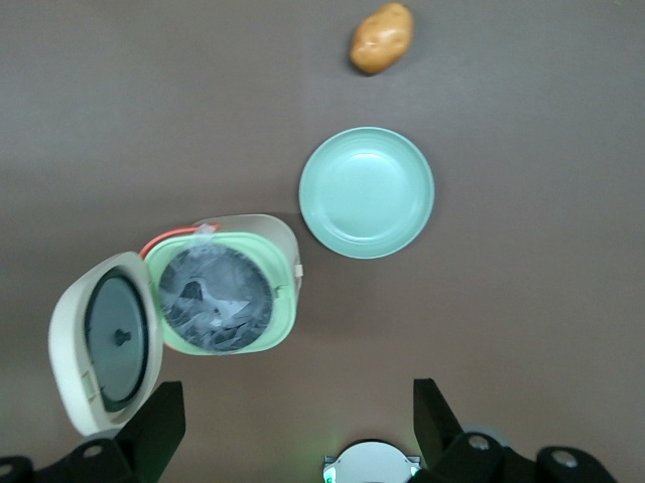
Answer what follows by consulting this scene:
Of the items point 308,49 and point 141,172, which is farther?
point 141,172

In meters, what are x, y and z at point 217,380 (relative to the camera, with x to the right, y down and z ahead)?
(-0.201, 0.255, 0.711)

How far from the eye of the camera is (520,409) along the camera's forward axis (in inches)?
27.64

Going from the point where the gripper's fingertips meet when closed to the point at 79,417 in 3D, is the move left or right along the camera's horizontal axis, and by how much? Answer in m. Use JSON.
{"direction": "left", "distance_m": 0.206}

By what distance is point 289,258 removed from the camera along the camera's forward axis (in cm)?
50.3

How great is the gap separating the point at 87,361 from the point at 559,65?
0.684m

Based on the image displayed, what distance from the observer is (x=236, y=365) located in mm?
700

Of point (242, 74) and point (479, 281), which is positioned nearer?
point (242, 74)

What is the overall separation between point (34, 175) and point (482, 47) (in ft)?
2.352

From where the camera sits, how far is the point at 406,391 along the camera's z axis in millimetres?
701

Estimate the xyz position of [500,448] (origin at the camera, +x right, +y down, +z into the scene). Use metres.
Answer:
(0.042, 0.050, 0.093)

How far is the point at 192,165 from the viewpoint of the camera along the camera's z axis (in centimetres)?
60.7

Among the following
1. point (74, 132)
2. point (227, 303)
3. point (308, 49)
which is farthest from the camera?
point (74, 132)

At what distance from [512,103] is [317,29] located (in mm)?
301

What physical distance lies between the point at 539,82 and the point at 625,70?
118 millimetres

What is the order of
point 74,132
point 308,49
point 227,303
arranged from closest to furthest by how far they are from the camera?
1. point 227,303
2. point 308,49
3. point 74,132

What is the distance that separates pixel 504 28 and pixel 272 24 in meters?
0.326

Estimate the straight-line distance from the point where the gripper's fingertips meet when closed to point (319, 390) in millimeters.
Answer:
595

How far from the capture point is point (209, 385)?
0.714 metres

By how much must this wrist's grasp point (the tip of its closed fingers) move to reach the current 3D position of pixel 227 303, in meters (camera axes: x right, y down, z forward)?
(-0.110, 0.020, 0.310)

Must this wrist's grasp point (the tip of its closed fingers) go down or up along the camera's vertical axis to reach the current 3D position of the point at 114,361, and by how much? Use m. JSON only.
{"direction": "down", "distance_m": 0.070}

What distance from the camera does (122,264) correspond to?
412mm

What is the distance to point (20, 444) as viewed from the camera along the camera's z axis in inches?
30.25

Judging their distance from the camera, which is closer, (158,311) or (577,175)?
(158,311)

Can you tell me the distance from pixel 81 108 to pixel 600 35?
76.4cm

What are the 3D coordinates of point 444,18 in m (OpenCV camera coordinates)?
(0.165, -0.314, 0.539)

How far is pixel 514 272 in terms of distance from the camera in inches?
24.91
